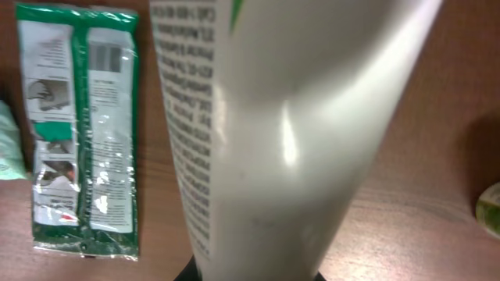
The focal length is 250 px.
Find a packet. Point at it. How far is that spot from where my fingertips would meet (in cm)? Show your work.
Where the fingertips would meet: pixel (247, 232), depth ≈ 9.5 cm
Packet: pixel (79, 51), depth ≈ 27.9 cm
Forward = object depth - fingertip depth = 27.9 - 9.5 = 18.4 cm
Right of the fingertips ≈ -18.7 cm
Down from the fingertips ≈ -13.3 cm
Distance = √(forward² + right² + down²) = √(18.4² + (-18.7)² + (-13.3)²) = 29.4 cm
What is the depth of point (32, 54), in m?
0.284
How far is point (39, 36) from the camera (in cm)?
28.1
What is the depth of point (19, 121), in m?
0.318
